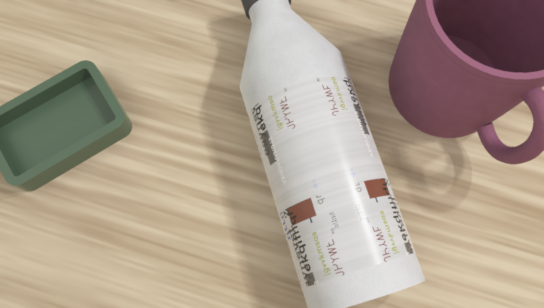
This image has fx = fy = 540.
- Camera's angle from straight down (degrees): 15
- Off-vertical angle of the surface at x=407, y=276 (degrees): 54
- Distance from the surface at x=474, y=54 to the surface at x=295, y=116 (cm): 15.2
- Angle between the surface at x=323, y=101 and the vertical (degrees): 78
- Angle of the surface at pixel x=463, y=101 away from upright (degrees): 2
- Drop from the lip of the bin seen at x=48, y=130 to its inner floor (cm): 1.4
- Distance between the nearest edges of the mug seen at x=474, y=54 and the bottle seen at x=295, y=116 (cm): 2.9
